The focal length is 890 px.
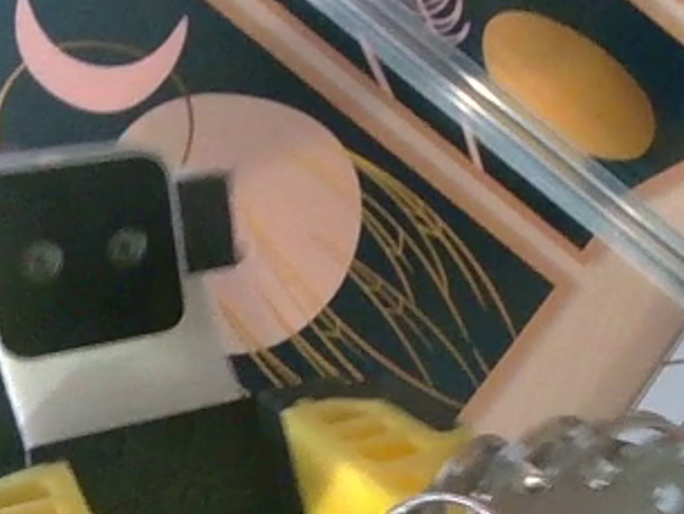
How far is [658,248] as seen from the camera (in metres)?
0.873

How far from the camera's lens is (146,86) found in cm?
84.7

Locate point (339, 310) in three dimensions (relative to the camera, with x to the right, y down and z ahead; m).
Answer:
(-0.003, 0.051, 0.837)

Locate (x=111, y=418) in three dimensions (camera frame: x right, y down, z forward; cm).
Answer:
(-5.2, 3.6, 19.7)

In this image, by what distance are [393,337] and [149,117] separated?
12.31 inches

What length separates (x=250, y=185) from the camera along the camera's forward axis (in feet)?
2.774

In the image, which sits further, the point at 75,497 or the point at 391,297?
the point at 391,297

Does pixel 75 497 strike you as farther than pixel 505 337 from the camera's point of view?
No

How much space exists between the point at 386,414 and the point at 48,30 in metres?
0.763

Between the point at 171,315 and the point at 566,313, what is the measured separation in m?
0.716

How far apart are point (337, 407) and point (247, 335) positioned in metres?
0.641

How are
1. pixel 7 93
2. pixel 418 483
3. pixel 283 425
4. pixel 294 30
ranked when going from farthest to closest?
pixel 294 30 → pixel 7 93 → pixel 283 425 → pixel 418 483

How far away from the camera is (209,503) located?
0.190 m

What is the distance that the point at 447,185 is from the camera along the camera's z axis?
874 mm

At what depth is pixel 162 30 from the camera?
858 mm

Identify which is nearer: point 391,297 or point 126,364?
point 126,364

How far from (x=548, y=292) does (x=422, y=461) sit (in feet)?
2.430

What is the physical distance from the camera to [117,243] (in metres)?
0.194

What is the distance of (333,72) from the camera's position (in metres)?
0.876

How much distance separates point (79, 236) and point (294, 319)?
643mm

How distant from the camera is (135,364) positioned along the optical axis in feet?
0.655

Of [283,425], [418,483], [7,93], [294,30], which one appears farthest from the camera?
[294,30]

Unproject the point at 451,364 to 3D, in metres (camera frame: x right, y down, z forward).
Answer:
(0.103, 0.102, 0.844)
